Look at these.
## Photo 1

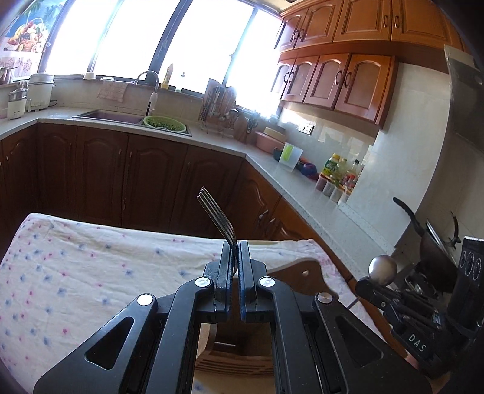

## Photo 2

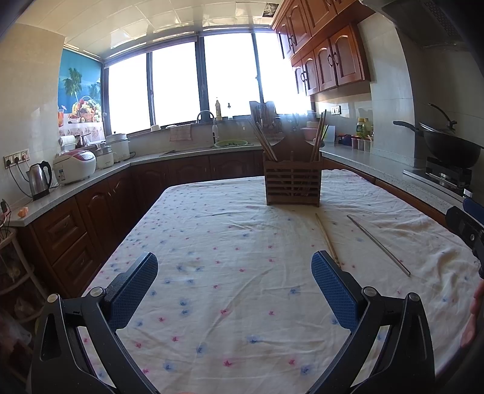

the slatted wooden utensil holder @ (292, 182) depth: 44.9 centimeters
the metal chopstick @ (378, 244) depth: 26.0 centimeters
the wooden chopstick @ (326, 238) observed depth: 31.3 centimeters
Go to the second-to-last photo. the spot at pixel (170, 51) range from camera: 121.7 centimeters
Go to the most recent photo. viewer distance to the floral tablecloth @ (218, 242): 34.4 centimeters
